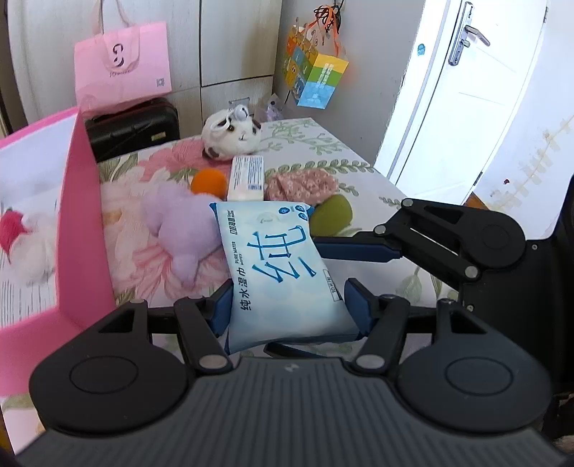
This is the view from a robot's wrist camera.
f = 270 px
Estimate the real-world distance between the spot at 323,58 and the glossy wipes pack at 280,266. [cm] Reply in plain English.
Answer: Estimated: 70.3 centimetres.
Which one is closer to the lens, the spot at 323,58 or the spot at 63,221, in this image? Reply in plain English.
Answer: The spot at 63,221, by the look of it.
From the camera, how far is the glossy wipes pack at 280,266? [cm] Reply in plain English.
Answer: It's about 15.4 centimetres away.
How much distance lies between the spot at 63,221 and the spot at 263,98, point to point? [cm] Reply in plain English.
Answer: That's roughly 114.9 centimetres.
